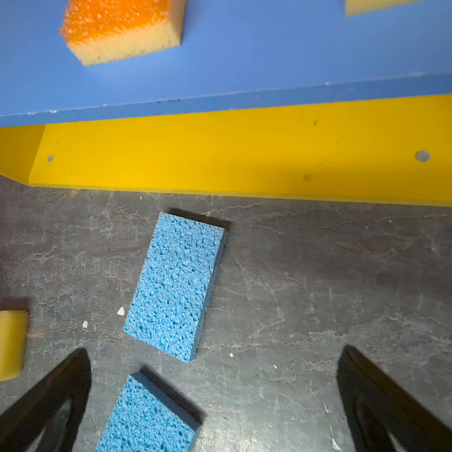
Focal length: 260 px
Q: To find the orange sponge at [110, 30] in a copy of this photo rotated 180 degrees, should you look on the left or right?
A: right
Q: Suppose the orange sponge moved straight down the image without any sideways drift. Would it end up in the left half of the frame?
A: yes
